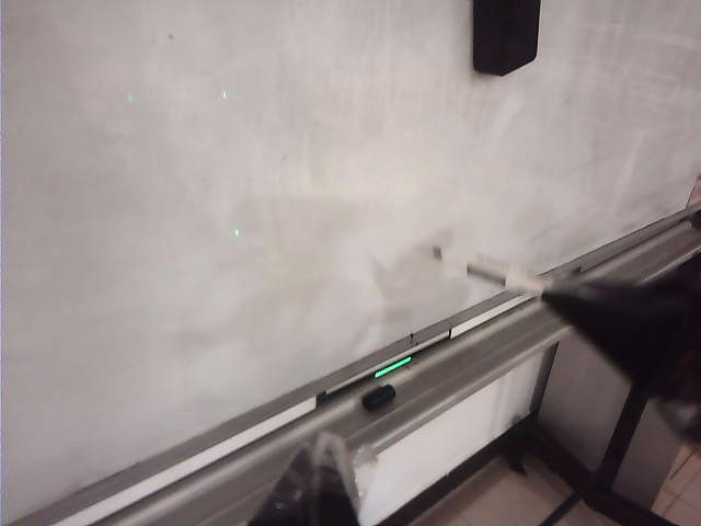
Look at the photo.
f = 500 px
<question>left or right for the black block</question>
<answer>Right.</answer>
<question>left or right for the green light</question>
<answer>Right.</answer>
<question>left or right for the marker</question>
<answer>Right.</answer>
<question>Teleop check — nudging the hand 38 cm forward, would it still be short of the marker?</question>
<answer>No.</answer>
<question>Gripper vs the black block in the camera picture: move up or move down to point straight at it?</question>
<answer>Up.</answer>
